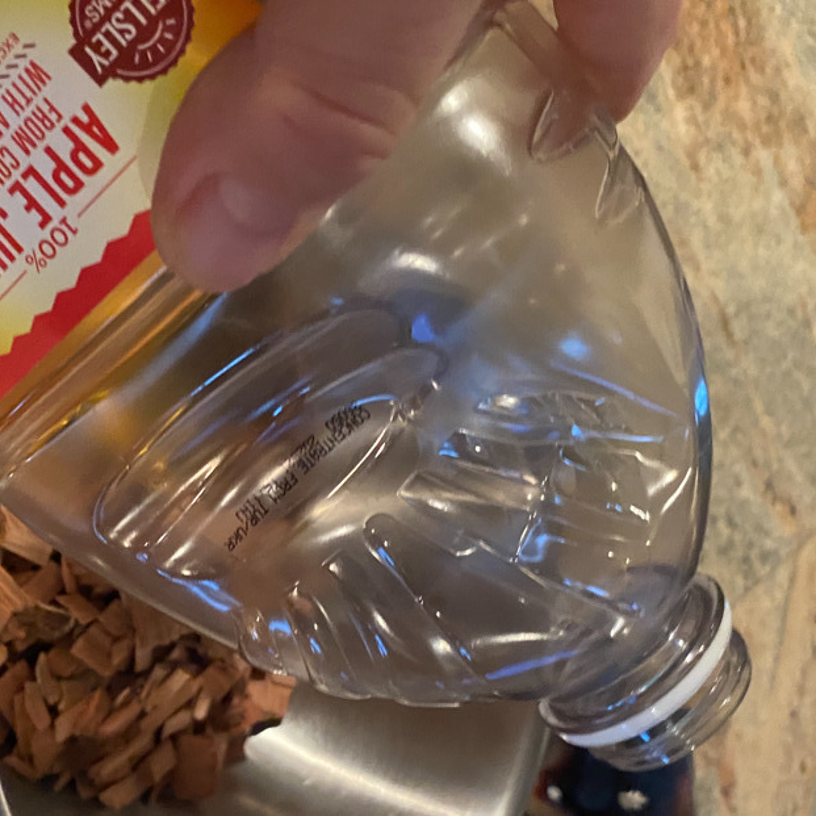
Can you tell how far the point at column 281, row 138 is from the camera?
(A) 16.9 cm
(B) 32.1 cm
(A) 16.9 cm
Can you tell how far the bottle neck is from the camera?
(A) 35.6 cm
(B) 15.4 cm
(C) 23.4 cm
(C) 23.4 cm
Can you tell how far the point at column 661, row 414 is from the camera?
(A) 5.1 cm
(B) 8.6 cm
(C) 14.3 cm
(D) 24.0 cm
(D) 24.0 cm
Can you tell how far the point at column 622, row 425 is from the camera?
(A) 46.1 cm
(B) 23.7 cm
(B) 23.7 cm
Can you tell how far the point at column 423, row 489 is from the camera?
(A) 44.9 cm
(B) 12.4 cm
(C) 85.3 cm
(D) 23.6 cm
(D) 23.6 cm
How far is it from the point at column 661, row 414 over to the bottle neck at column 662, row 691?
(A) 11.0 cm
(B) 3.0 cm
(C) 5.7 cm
(C) 5.7 cm
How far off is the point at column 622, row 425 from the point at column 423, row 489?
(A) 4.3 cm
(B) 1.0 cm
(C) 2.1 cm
(A) 4.3 cm
